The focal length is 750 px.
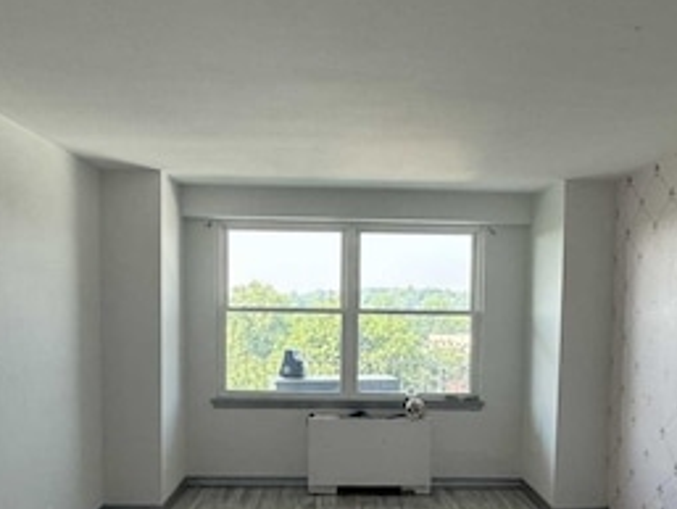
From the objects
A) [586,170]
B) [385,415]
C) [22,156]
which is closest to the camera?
[22,156]

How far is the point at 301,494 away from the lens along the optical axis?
574 centimetres

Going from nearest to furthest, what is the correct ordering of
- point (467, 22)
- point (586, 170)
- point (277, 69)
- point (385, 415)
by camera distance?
point (467, 22) → point (277, 69) → point (586, 170) → point (385, 415)

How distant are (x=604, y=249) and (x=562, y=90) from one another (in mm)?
2563

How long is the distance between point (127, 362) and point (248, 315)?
1.28m

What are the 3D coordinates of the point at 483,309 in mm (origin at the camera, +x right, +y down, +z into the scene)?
(1206, 485, 6116)

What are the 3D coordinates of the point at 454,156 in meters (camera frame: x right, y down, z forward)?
(0.67, -0.53, 4.35)

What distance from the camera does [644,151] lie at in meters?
4.19

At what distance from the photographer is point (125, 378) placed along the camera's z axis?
5.09 meters

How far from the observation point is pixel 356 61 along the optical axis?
2.63 meters

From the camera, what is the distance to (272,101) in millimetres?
3159

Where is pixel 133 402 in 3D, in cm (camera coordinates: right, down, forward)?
(-141, 104, 509)

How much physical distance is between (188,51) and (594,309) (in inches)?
145

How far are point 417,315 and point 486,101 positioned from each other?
3.26m

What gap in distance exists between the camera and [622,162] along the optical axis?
14.9 ft

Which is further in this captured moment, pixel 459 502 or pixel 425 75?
pixel 459 502

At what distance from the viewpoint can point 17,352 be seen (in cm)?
375

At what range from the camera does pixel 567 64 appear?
8.64ft

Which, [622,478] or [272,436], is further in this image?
[272,436]

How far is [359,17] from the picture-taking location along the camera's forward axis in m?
2.22

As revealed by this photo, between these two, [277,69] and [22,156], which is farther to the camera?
[22,156]

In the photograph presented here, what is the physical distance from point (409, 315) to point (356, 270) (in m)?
0.58

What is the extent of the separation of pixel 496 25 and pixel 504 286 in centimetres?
409
